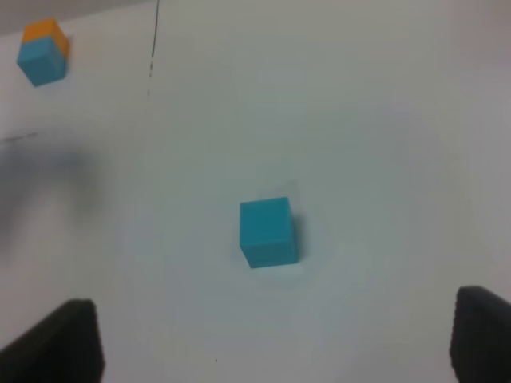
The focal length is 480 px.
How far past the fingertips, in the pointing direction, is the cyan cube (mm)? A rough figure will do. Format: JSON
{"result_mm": 232}
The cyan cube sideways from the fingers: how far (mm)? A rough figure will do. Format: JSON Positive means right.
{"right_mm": 13}
